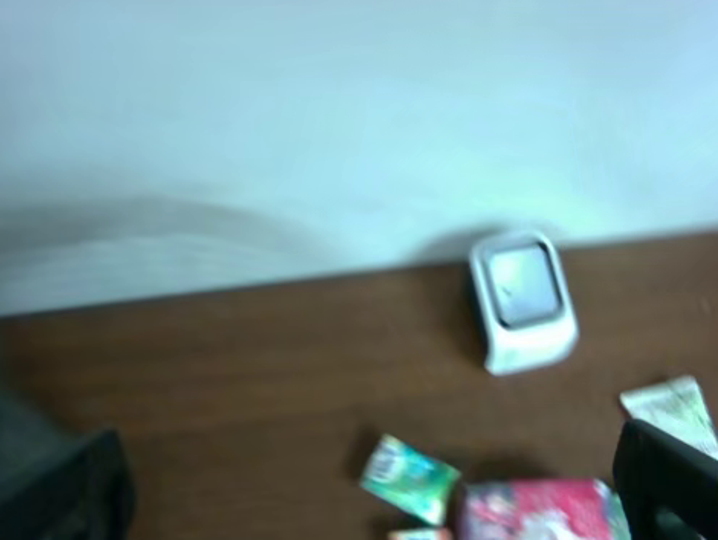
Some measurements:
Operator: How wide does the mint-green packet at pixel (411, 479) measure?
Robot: The mint-green packet at pixel (411, 479): about 2.0 in.
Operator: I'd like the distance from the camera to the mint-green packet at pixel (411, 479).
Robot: Close to 17.5 in.
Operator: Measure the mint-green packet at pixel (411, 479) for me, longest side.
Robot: Probably 3.0 in.
